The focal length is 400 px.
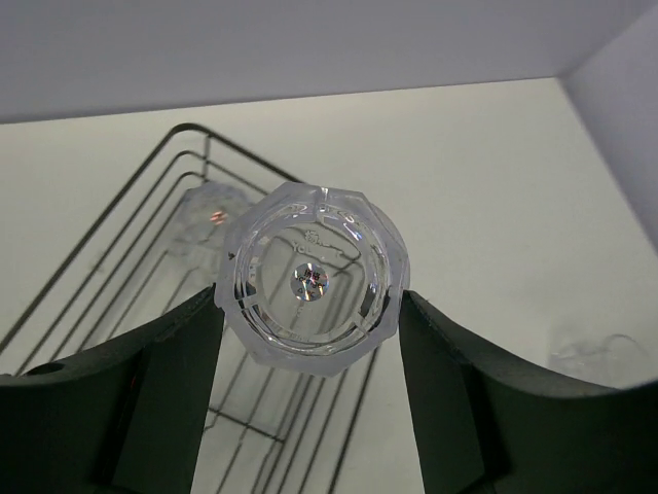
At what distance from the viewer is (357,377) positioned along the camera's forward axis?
17.99 inches

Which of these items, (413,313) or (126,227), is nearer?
(413,313)

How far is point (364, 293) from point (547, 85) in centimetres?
82.5

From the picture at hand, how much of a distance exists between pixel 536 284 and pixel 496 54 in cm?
37.0

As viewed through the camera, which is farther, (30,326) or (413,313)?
(30,326)

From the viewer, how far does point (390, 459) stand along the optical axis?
0.438m

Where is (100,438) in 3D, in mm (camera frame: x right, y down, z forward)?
(-38, 32, 67)

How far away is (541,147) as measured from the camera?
70.4 centimetres

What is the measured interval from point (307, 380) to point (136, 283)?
206mm

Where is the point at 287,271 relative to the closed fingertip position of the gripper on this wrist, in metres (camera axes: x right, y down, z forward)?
(-0.009, -0.010, -0.004)

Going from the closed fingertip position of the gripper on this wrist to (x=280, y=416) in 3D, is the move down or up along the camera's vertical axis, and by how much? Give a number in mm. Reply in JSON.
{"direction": "down", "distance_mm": 155}

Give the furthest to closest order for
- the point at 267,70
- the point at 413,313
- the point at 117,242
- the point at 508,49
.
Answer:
the point at 508,49 > the point at 267,70 > the point at 117,242 > the point at 413,313

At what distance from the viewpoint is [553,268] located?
61.5 cm

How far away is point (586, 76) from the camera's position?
0.780 meters

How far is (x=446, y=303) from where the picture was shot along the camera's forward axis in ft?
1.738

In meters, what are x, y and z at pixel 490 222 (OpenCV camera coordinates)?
(0.246, -0.040, 0.604)

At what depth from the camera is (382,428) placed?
0.447 metres

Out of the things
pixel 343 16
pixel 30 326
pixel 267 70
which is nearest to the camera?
pixel 30 326

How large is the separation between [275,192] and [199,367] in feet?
0.202

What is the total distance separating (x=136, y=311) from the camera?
0.401 meters

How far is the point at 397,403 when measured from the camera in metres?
0.462

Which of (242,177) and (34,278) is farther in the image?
(242,177)

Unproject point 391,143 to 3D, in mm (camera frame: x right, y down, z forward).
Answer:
(94, -156, 592)

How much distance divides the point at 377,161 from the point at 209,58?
255 millimetres

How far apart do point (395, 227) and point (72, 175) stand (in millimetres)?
373

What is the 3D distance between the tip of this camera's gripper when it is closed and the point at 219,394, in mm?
300

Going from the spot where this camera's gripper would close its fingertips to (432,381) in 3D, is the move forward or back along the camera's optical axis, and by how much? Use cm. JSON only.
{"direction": "back", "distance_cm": 4.8}
